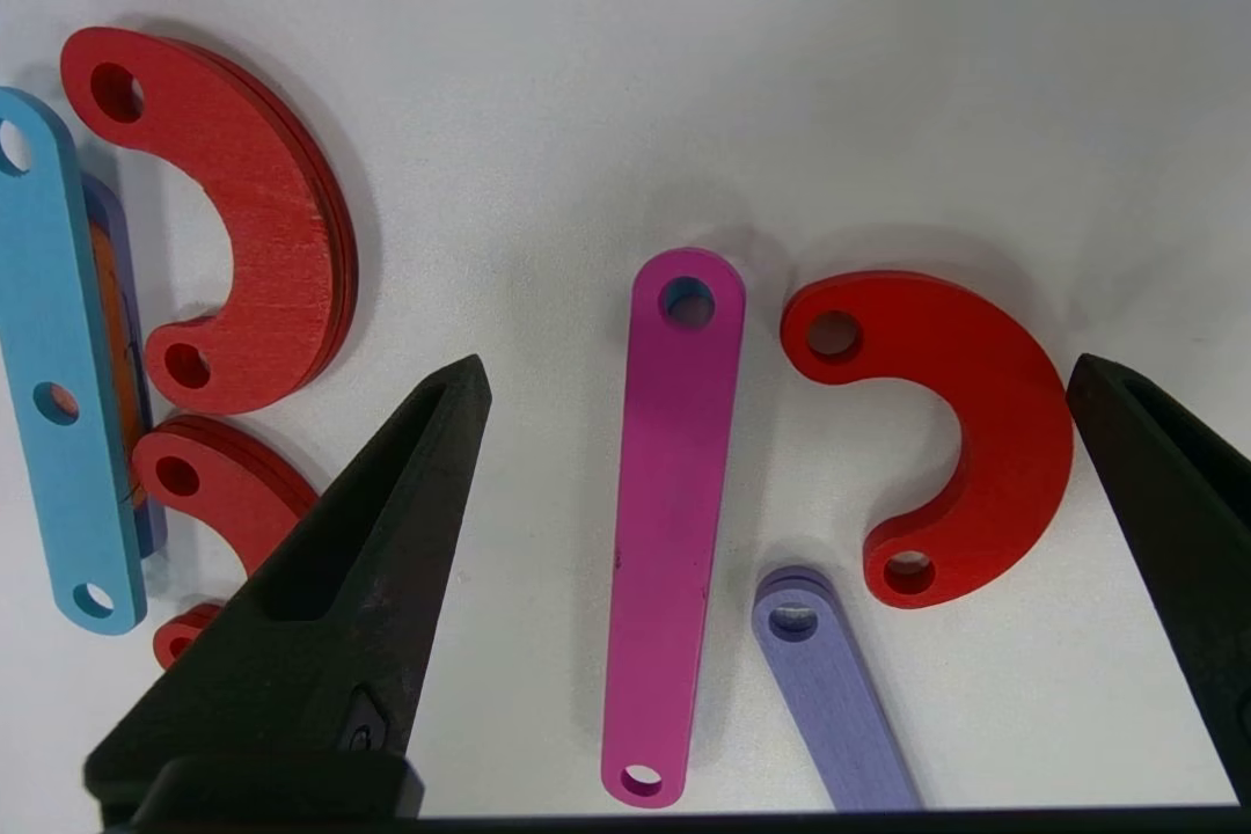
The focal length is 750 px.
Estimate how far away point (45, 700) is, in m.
0.20
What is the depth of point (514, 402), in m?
0.15
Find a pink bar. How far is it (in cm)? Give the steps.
Position in the image: (681, 357)
Edges: (618, 524), (716, 531)
Size in the image = sqrt((716 - 618)^2 + (531 - 524)^2) = 98 px
Real size: about 1.9 cm
Distance = focal length * real size / size in the image = 750 * 1.9 / 98 = 14.5 cm
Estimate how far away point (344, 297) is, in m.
0.14
